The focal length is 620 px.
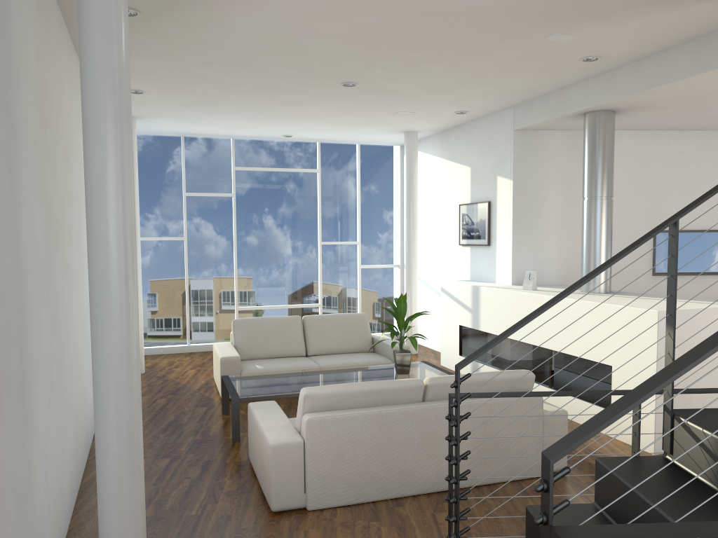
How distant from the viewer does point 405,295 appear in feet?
14.7

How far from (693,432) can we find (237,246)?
579cm

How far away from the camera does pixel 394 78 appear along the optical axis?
174 inches

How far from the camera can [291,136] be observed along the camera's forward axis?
6.89 metres

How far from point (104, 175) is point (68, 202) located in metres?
1.40

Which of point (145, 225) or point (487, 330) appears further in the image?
point (145, 225)

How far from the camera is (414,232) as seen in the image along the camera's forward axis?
264 inches

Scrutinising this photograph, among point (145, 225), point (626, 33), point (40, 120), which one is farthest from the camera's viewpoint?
point (145, 225)

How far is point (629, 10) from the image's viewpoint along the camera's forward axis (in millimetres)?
3131

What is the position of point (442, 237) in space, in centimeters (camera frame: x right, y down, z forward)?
(90, -52, 677)

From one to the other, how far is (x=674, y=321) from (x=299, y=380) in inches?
108

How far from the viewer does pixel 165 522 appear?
2.80 m

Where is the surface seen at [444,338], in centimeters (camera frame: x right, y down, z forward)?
(84, 53, 611)

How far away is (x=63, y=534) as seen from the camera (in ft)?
8.53

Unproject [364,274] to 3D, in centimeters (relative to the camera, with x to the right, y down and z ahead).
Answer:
(6, -13, 768)

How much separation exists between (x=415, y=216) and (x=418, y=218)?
63cm

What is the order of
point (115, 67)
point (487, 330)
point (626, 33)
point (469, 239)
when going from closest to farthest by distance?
1. point (115, 67)
2. point (626, 33)
3. point (487, 330)
4. point (469, 239)

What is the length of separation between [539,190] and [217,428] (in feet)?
11.0

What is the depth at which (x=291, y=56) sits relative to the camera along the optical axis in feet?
12.7

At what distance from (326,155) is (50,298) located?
526cm

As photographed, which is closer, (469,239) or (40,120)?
(40,120)

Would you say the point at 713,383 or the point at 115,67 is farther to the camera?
the point at 713,383

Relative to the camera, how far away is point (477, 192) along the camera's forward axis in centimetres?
602
